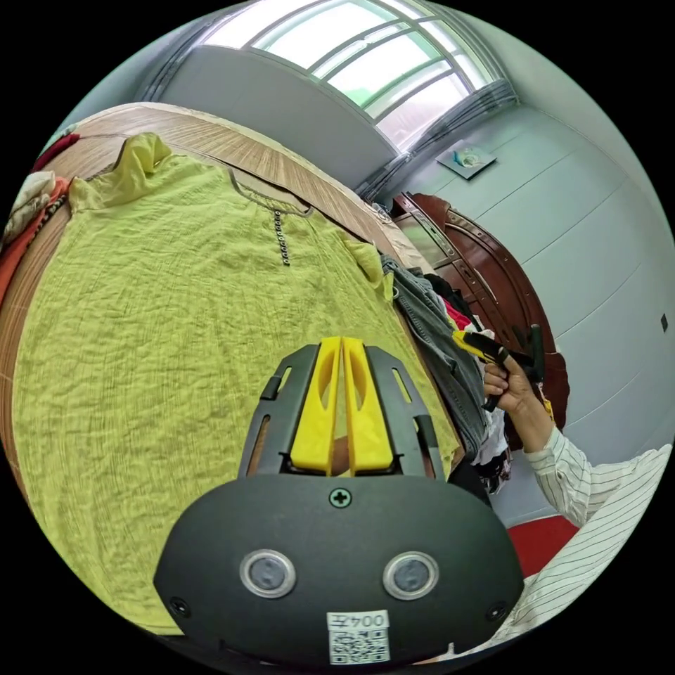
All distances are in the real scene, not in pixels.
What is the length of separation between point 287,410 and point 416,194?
2.50 metres

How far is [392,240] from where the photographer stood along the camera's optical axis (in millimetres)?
1361

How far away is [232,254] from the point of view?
0.821 ft

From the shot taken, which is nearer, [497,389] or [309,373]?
[309,373]

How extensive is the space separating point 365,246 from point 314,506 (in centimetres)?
61.8

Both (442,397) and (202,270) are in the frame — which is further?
(442,397)

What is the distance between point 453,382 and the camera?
517 mm

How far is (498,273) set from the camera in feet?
3.87

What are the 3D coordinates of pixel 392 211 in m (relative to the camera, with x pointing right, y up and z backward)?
(0.591, 1.455, -1.879)

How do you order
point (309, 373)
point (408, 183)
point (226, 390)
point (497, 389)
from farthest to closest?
point (408, 183)
point (497, 389)
point (226, 390)
point (309, 373)

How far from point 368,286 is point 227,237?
1.185 ft

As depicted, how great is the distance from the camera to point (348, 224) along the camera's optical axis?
720mm

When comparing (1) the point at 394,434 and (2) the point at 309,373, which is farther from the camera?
(2) the point at 309,373

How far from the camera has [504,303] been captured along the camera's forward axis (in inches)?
44.34

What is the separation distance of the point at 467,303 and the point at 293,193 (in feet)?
4.08

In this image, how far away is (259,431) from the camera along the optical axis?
70mm

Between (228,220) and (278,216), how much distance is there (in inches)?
5.17

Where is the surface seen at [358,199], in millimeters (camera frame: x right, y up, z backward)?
(153, 1156, -1349)

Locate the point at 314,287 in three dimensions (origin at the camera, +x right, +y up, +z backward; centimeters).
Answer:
(-4.4, 10.0, -34.8)

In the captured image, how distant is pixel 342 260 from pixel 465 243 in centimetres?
154.1

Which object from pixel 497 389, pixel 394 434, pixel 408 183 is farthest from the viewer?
pixel 408 183

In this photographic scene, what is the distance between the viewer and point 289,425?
0.07 meters

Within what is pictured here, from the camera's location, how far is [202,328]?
0.579ft
